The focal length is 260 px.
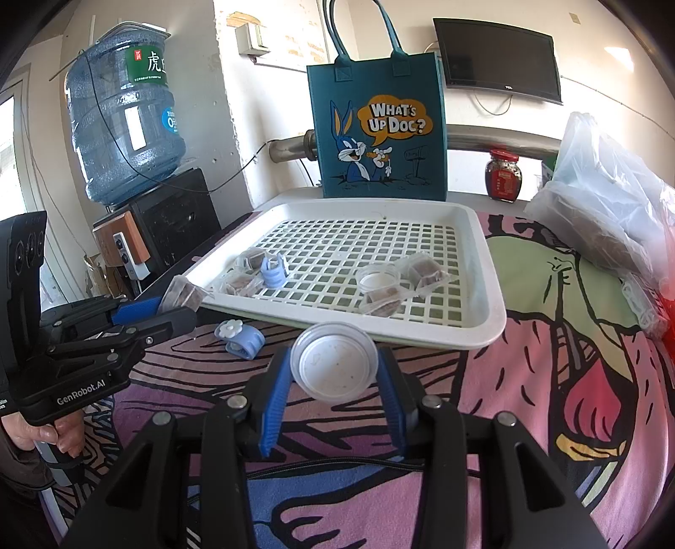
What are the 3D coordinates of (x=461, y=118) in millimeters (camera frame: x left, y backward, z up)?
(-724, -1119, 950)

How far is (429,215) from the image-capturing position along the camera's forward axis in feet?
1.072

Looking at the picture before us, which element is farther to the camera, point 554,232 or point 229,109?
point 229,109

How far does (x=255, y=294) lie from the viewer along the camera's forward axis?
24.5cm

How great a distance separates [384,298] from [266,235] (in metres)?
0.249

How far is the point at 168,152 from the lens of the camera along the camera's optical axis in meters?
0.391

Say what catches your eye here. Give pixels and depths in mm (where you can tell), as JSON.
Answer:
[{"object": "blue clip", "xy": [273, 273], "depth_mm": 243}, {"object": "blue tote bag", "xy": [380, 131], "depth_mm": 417}, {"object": "clear round lid", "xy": [378, 277]}, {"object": "wrapped brown packet", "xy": [184, 296], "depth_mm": 158}, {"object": "white slotted tray", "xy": [485, 270], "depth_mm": 187}, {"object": "white flower", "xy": [241, 338], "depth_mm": 187}]

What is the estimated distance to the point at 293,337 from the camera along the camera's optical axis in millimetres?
211

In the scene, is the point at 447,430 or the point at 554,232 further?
the point at 554,232

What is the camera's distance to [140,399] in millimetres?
164

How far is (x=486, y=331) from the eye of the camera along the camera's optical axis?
13.9 cm

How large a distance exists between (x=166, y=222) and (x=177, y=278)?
1.182 feet

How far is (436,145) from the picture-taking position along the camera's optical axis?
382mm

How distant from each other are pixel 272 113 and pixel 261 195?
232 millimetres

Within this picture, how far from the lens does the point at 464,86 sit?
95.0 cm

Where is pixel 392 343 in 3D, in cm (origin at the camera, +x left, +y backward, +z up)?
(-4.3, -18.9, -4.4)

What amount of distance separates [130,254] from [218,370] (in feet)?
1.225

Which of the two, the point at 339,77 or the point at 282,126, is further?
the point at 282,126
